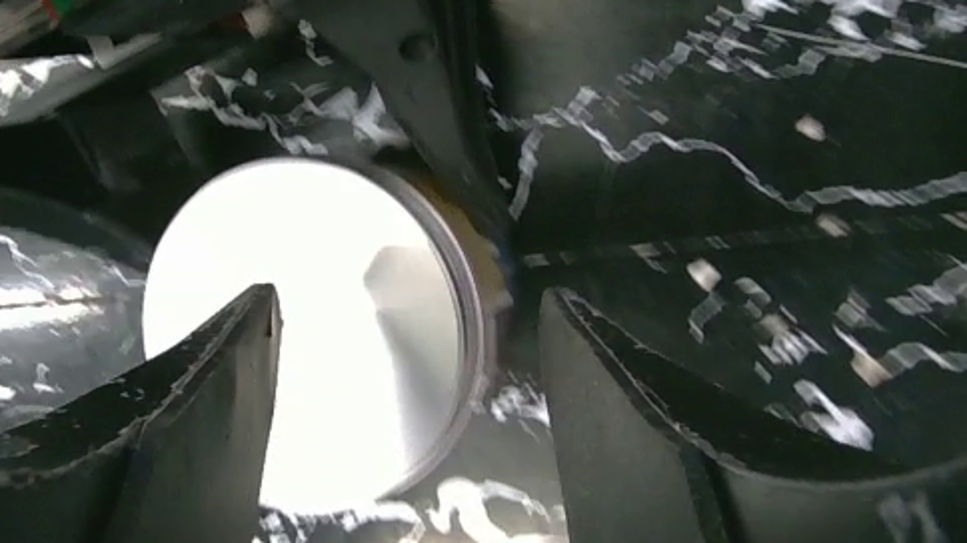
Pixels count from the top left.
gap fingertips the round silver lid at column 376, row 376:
3 cm
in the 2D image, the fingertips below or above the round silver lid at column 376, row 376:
above
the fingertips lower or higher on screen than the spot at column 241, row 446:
higher
